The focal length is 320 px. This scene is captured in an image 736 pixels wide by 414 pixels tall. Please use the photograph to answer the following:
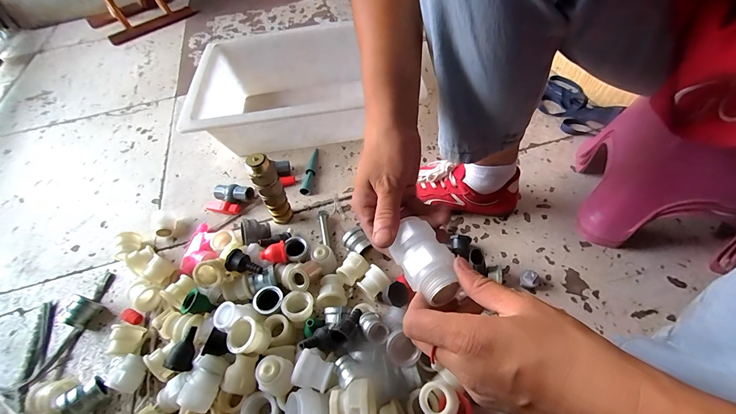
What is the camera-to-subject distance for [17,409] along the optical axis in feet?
1.324

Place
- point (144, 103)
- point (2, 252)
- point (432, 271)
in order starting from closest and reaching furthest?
point (432, 271)
point (2, 252)
point (144, 103)

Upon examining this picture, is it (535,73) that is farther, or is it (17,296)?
(17,296)

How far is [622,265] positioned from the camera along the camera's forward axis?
1.609 ft

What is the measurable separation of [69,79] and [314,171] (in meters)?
0.928

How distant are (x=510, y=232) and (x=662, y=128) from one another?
23.5 centimetres

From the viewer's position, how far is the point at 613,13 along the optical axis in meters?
0.258

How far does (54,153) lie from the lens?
2.591 feet

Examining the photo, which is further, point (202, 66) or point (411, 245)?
point (202, 66)

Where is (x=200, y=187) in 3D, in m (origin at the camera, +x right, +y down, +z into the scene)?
(-0.339, -0.040, 0.655)

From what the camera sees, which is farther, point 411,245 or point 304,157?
point 304,157

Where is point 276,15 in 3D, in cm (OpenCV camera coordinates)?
(-32.0, -66.8, 112.9)

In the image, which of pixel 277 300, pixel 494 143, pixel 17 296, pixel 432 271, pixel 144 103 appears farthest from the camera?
pixel 144 103

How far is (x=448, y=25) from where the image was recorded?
10.88 inches

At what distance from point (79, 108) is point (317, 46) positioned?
68.8 cm

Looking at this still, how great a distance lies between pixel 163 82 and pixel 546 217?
1013 mm

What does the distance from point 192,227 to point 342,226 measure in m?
0.270

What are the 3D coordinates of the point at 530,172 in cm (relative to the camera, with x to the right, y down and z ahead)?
(31.0, -6.6, 61.9)

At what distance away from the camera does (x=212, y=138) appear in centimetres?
75.5

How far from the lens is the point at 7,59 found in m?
1.135

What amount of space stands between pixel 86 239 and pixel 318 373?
21.25 inches

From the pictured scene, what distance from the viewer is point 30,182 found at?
734mm

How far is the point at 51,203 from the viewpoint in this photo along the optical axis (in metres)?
0.671
